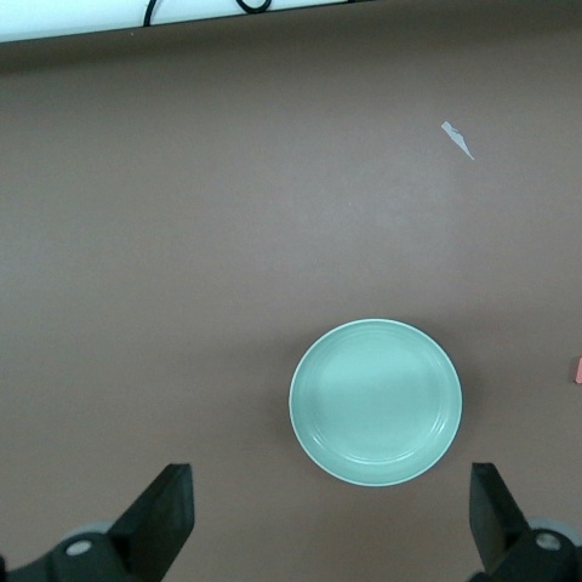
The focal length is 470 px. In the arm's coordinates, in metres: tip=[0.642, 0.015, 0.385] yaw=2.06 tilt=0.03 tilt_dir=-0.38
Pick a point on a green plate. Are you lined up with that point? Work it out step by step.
Green plate: pixel (376, 391)
Spot straight below the gripper: (362, 312)
Error right in the image: about 0.015 m
Error up in the image: about -0.094 m
Image right, in the arm's axes = (cos(yaw), sin(yaw)) = (cos(2.06), sin(2.06)) = (-0.470, 0.883)
Image up, in the arm's axes = (-sin(yaw), cos(yaw)) = (-0.883, -0.470)
Move = error right * image right + error up * image up = 0.015 * (-0.470, 0.883) + (-0.094) * (-0.883, -0.470) = (0.076, 0.057) m
Goal = tip + move = (0.642, 0.015) + (0.076, 0.057) = (0.718, 0.072) m
Length of the move = sqrt(0.076^2 + 0.057^2) = 0.095 m
Lined up (within 0.02 m)? 0.095 >= 0.02, so no
